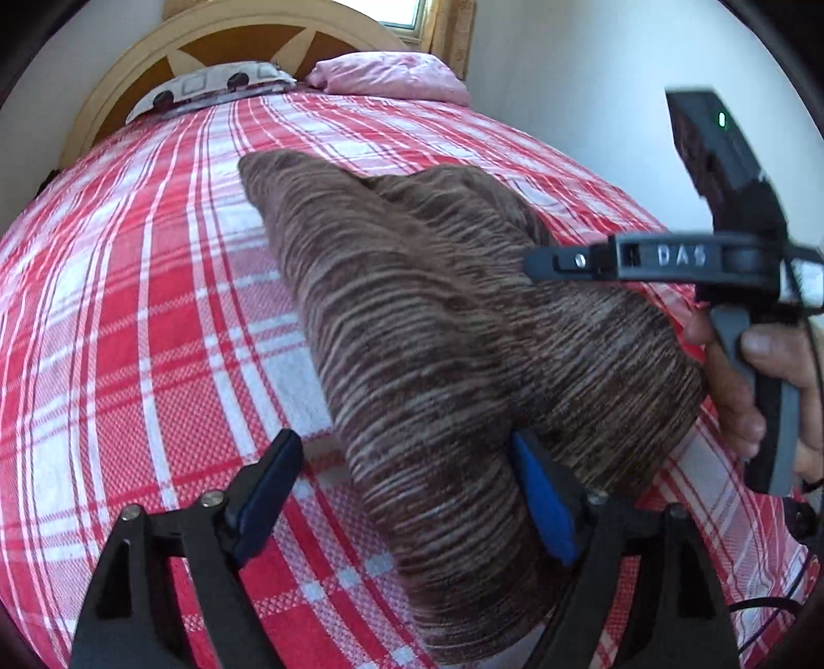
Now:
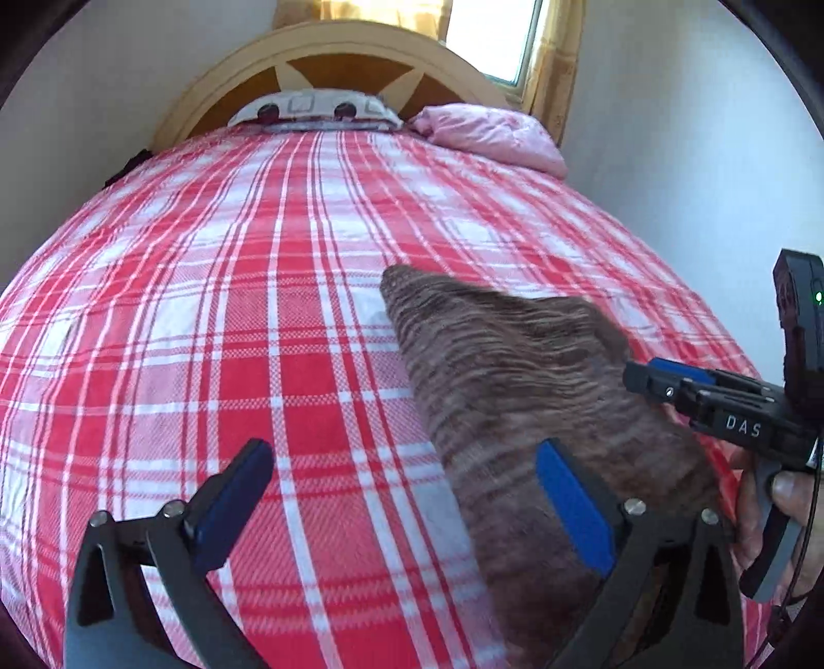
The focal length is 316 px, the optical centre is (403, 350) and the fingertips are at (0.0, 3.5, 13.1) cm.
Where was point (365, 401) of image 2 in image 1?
[220, 292]
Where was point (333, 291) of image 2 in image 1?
[200, 215]
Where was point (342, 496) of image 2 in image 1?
[193, 382]
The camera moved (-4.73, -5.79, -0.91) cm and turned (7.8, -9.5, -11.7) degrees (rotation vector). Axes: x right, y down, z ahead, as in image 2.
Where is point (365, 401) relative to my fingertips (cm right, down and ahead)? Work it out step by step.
Match in image 1: (220, 292)
Lens distortion: too large to triangulate
Depth: about 18.1 cm
Right of the camera = (x - centre x) * depth / focal length = (365 - 403) * 18.1 / 316 = -2.2 cm
Down from the camera = (y - centre y) * depth / focal length = (401 - 350) * 18.1 / 316 = 2.9 cm
From the fingertips = (right, down, depth) - fingertips = (-2.2, 2.9, 18.1) - (0.0, 3.5, 13.1) = (-2.2, -0.6, 5.0) cm
Between the fingers? no
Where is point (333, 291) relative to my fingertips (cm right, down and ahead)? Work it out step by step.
Match in image 1: (200, 215)
Lens distortion: too large to triangulate
Depth: about 24.2 cm
Right of the camera: about -5.5 cm
Down from the camera: about -4.7 cm
From the fingertips = (right, down, depth) - fingertips = (-5.5, -4.7, 24.2) - (0.0, 3.5, 13.1) = (-5.5, -8.2, 11.1) cm
Between the fingers? no
